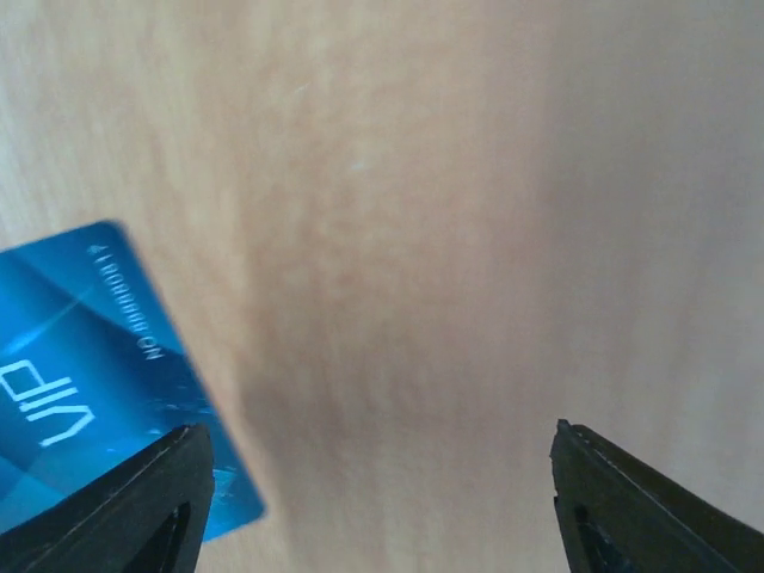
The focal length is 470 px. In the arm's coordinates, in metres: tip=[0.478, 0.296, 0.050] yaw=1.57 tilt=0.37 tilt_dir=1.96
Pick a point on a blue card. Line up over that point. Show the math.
Blue card: at (96, 381)
Where the gripper would land: (350, 392)
Offset right in the image ≈ -0.055 m
Offset up in the image ≈ 0.012 m
Image right, in the arm's axes = (cos(yaw), sin(yaw)) = (cos(1.57), sin(1.57)) = (0.001, 1.000)
Image up, in the arm's axes = (-sin(yaw), cos(yaw)) = (-1.000, 0.001)
Move = offset right · image right + offset up · image up = -0.055 · (0.001, 1.000) + 0.012 · (-1.000, 0.001) = (-0.012, -0.055) m
New position = tip + move = (0.478, 0.296) + (-0.012, -0.055) = (0.466, 0.241) m
Length of the move = √((-0.012)² + (-0.055)²) = 0.056 m
Lined up already (within 0.02 m)? 0.056 ≥ 0.02, so no
